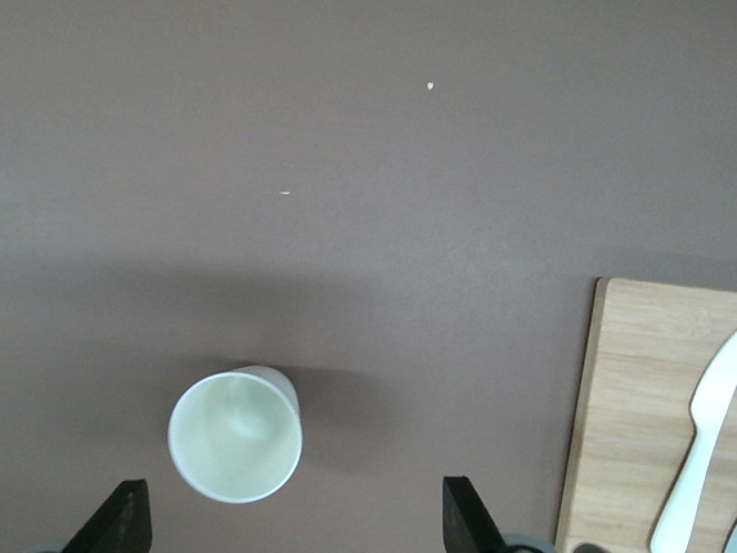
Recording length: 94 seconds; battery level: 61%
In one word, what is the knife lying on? Board
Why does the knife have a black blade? The knife's blade isn't black; it's a whitish colour.
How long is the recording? 94 seconds
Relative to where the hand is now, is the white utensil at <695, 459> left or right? right
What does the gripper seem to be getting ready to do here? Probably pick up the cup
